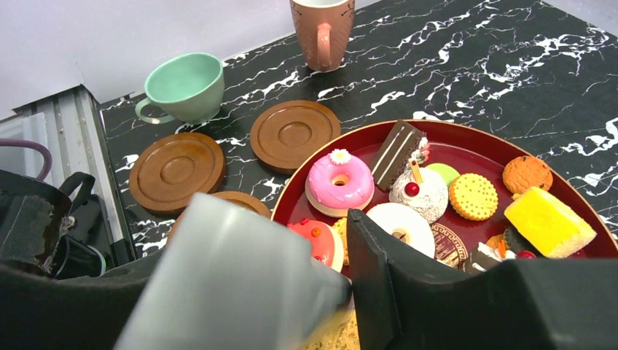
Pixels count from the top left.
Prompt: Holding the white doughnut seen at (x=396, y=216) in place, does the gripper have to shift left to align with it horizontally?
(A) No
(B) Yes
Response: A

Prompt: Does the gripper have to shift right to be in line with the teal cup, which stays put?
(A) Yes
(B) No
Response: B

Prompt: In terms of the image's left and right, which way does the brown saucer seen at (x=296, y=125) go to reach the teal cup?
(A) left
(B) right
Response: A

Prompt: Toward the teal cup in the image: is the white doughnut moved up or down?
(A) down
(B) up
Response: B

